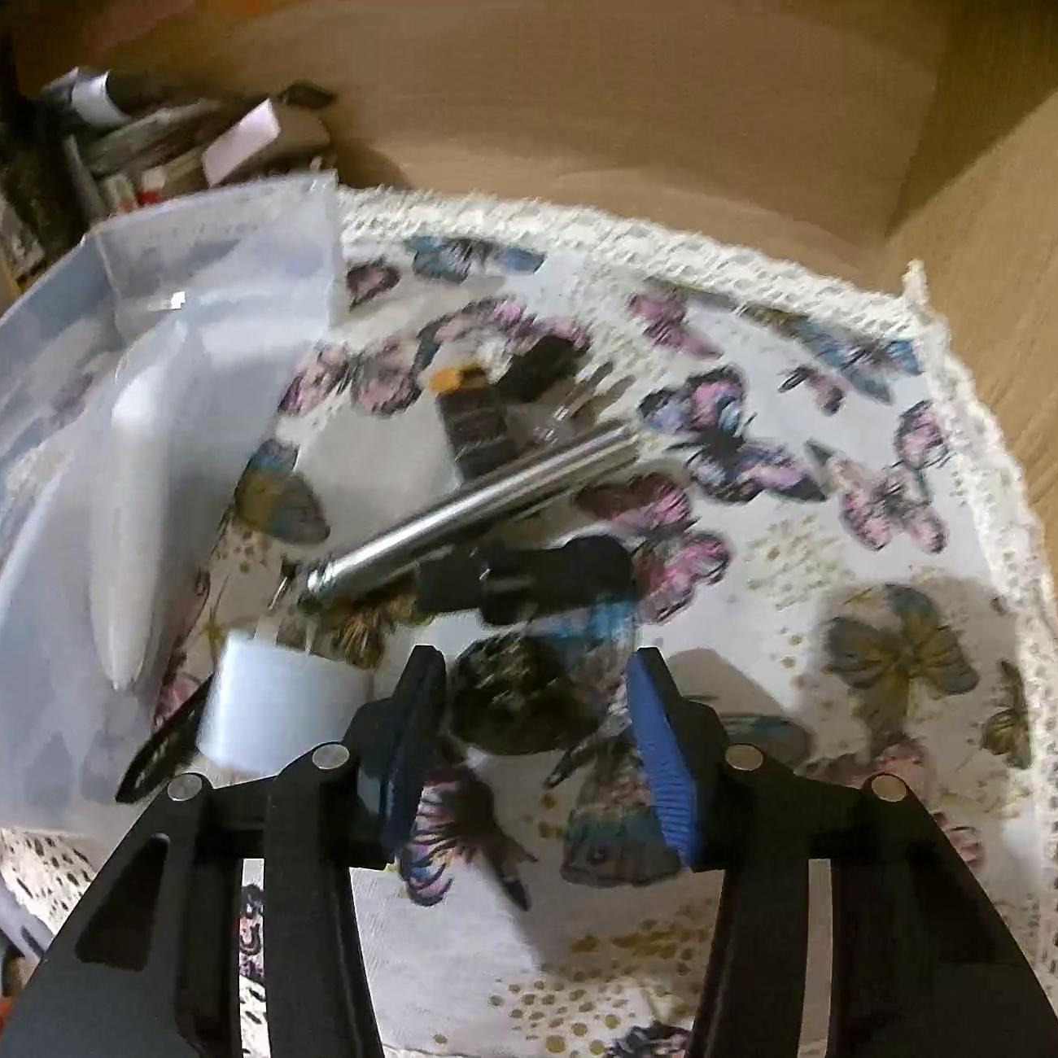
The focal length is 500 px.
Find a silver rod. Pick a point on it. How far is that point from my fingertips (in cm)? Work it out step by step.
Where the fingertips would meet: pixel (537, 677), depth ≈ 12.9 cm
Silver rod: pixel (544, 475), depth ≈ 14.0 cm
Forward = object depth - fingertip depth = 14.0 - 12.9 = 1.1 cm
Right of the fingertips ≈ 0.2 cm
Down from the fingertips ≈ -5.4 cm
Distance = √(forward² + right² + down²) = √(1.1² + 0.2² + (-5.4)²) = 5.5 cm
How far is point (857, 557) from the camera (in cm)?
16.0
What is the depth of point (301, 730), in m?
0.089
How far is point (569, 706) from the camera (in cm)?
12.8
